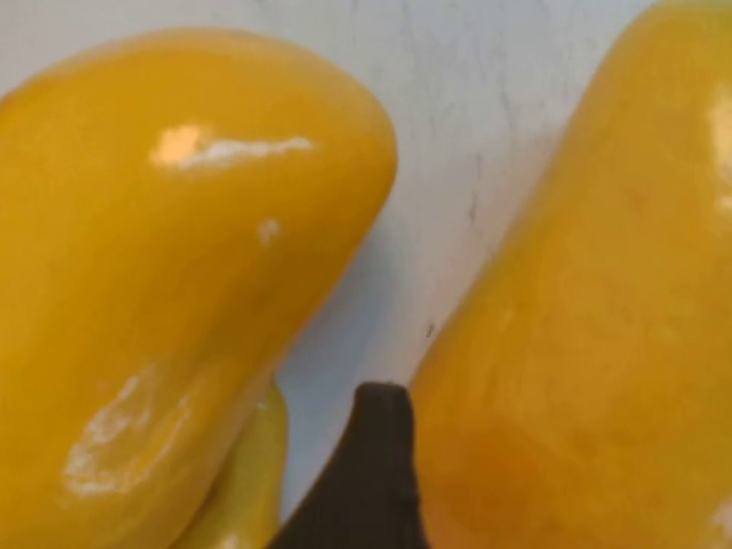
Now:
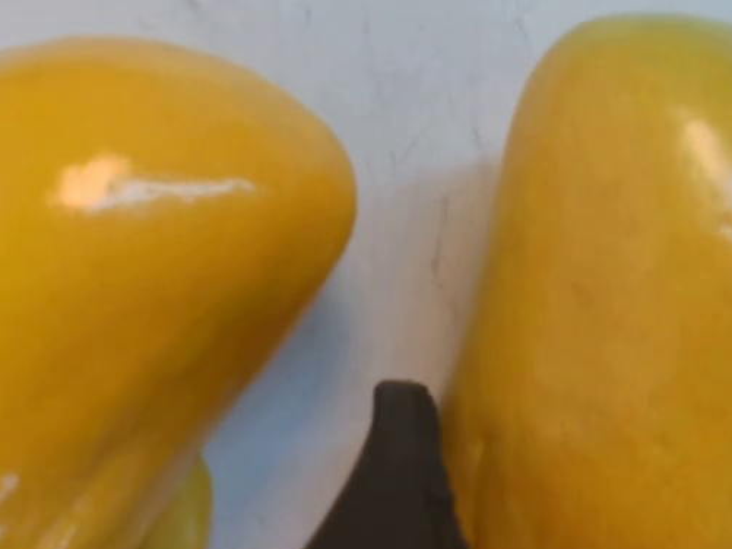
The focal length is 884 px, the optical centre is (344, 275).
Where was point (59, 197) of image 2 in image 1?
[159, 153]
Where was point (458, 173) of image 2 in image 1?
[489, 132]
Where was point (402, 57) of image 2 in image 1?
[437, 34]
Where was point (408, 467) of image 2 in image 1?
on the gripper
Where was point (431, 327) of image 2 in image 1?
[470, 269]
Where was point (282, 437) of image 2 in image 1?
[344, 369]
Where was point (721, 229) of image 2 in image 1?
[692, 157]
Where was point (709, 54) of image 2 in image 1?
[685, 14]
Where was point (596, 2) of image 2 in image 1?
out of view
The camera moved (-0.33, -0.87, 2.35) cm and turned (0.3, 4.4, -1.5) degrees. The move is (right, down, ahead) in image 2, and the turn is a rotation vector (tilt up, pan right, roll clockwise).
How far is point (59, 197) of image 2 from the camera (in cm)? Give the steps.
In image 1: (159, 153)
Lens distortion: small
Corrected for the turn = (159, 153) rotated by (-0.3, -4.4, 1.5) degrees = (90, 150)
Disparity in y = 150 − 197 = -47 px
Pixels from centre = 150 − 275 = -125 px
Depth = (focal length × move down − pixels from centre × move ahead) / disparity = (884 × (-0.87) − (-125) × 2.35) / (-47) = (-769.08 − (-293.75)) / (-47) = -475.33 / (-47) = 10.1 cm
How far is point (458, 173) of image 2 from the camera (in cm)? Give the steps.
In image 1: (489, 132)
Lens distortion: small
Corrected for the turn = (489, 132) rotated by (-0.3, -4.4, 1.5) degrees = (424, 141)
Disparity in x = 424 − 458 = -34 px
Pixels from centre = 424 − 344 = 80 px
Depth = (focal length × move right − pixels from centre × move ahead) / disparity = (884 × (-0.33) − 80 × 2.35) / (-34) = (-291.72 − 188) / (-34) = -479.72 / (-34) = 14.1 cm
